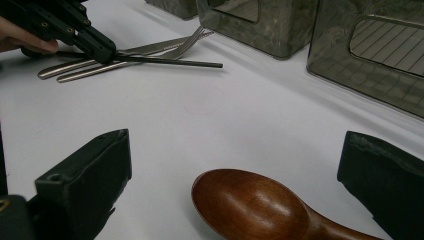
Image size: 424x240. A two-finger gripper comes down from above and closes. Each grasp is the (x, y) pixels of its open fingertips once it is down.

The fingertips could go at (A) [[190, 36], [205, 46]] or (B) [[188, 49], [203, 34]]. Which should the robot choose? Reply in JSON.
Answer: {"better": "A", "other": "slips"}

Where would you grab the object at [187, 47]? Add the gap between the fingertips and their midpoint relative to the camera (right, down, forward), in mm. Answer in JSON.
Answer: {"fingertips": [[182, 37], [202, 50]], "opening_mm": 48, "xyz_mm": [-25, -94, 268]}

